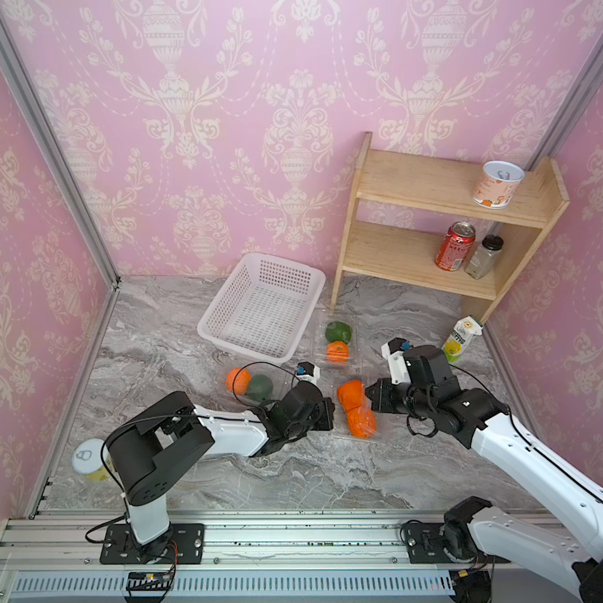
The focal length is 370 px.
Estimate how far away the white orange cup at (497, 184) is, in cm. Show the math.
Real size: about 10.6 cm
Edge pixels: (485, 208), (509, 160)
Size in the image = sqrt((509 - 485)^2 + (208 - 160)^2) = 54 px
Depth = focal length * real size / size in the image = 370 * 10.6 / 54 = 72.6 cm
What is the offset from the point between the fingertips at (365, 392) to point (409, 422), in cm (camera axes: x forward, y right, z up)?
-11.0, 5.5, -3.4
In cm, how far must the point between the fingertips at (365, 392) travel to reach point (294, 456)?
22.6
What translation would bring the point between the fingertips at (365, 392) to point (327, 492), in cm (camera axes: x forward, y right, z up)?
0.4, -8.2, -21.9
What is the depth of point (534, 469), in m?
0.477
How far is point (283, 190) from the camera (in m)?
1.017
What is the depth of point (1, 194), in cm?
76.8
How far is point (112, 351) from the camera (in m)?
1.055
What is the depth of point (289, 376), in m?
0.800
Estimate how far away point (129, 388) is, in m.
0.976
